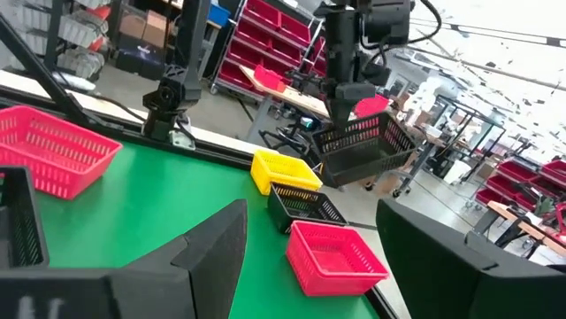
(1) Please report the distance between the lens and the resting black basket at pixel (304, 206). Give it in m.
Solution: 0.638 meters
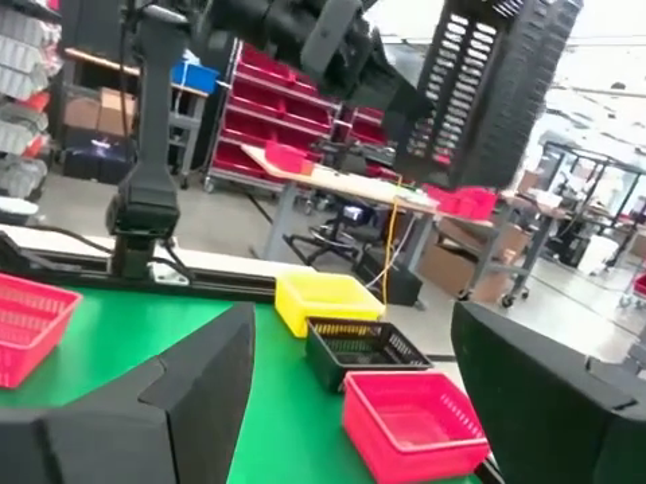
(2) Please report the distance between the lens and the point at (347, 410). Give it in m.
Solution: 0.464 meters
